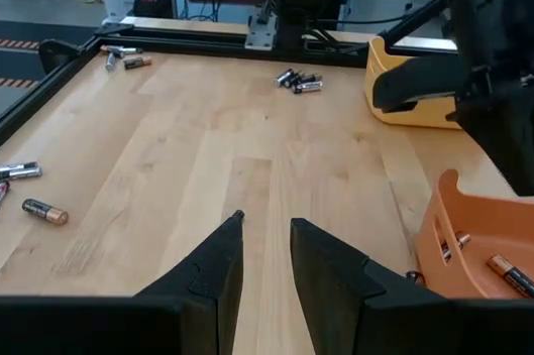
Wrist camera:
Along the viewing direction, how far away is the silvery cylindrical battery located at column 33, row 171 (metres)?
By my estimate, the silvery cylindrical battery located at column 33, row 171 is 0.376 m from the camera.
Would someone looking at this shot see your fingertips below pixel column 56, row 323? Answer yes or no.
No.
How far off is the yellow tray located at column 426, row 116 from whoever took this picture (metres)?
Measured from the camera, the yellow tray located at column 426, row 116 is 0.453 m away.
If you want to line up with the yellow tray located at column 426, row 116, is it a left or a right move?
Relative to the gripper, the yellow tray located at column 426, row 116 is on the right.
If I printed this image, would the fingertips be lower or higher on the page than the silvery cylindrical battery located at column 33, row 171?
In the image, the fingertips appear lower than the silvery cylindrical battery located at column 33, row 171.
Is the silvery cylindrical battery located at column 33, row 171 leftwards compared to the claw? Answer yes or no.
yes
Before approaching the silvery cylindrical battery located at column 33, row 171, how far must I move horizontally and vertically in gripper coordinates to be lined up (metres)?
The alignment correction needed for the silvery cylindrical battery located at column 33, row 171 in the tool frame is 0.250 m to the left and 0.067 m down.
